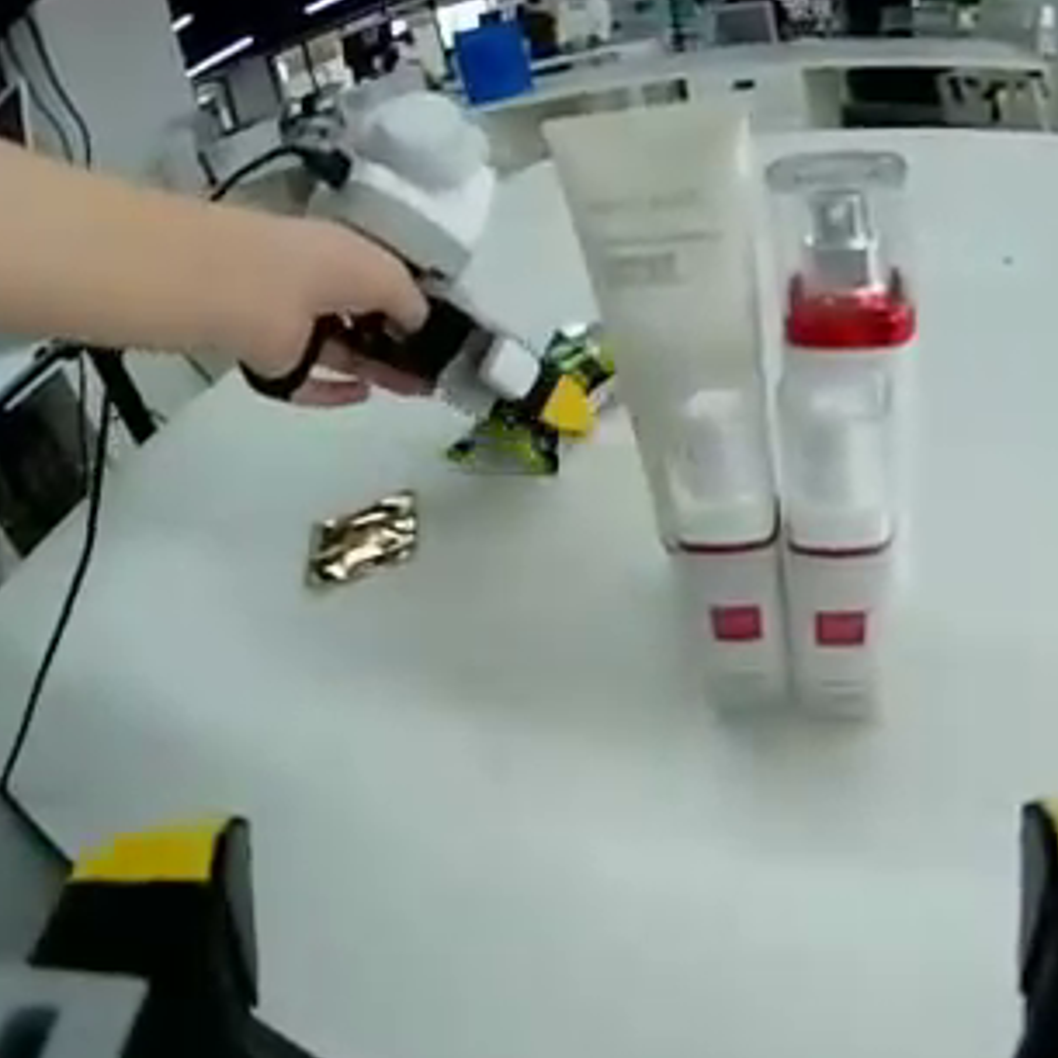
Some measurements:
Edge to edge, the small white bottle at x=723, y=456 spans 0.03 m.
